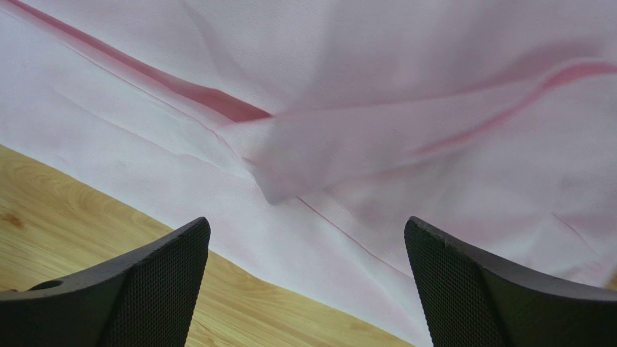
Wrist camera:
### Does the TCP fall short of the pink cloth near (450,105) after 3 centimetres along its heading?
yes

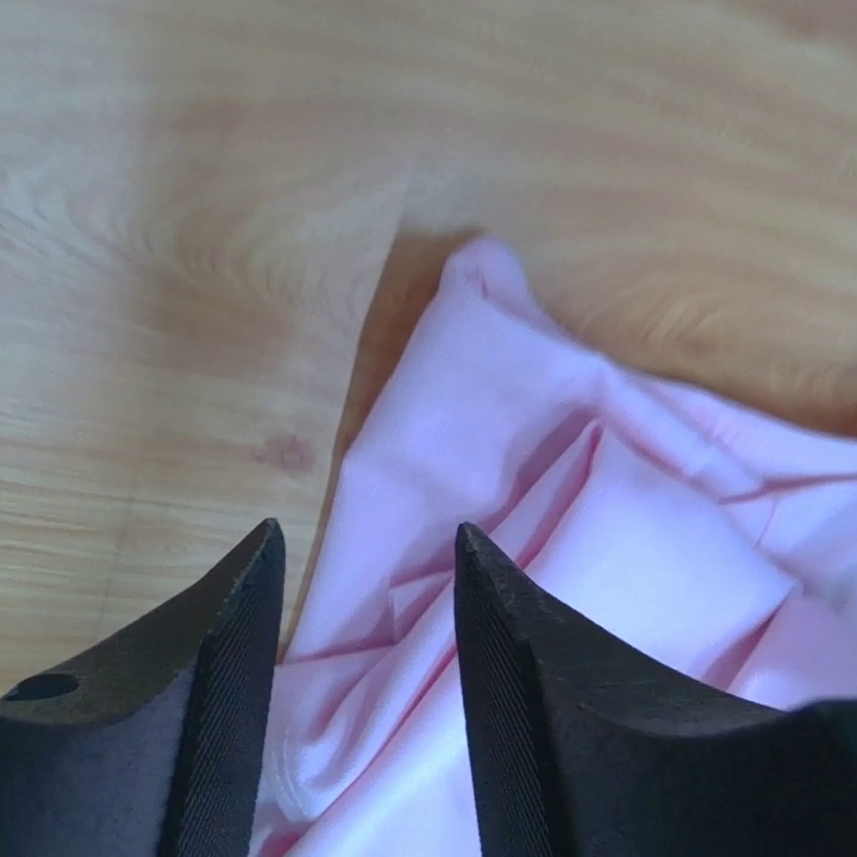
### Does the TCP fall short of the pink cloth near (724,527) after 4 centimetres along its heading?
yes

